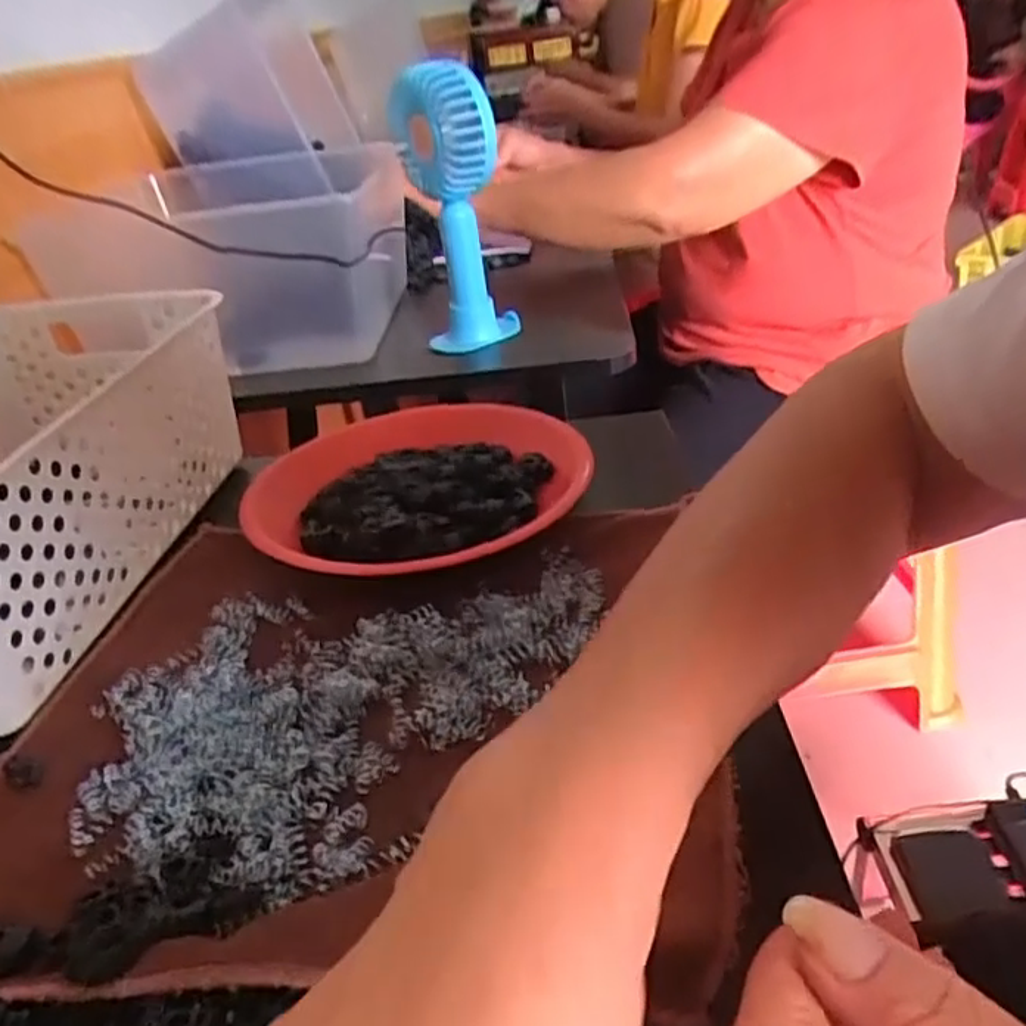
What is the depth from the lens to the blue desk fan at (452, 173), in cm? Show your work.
Opposite edges: (430, 59), (484, 348)
Physical span parallel to the image plane ≈ 25.7 cm
Span in the image = √((484 − 430)² + (348 − 59)²) = 294 px
Focal length ≈ 850 px
Depth = focal length × physical span / span in the image = 850 × 25.7 / 294 = 74.3 cm
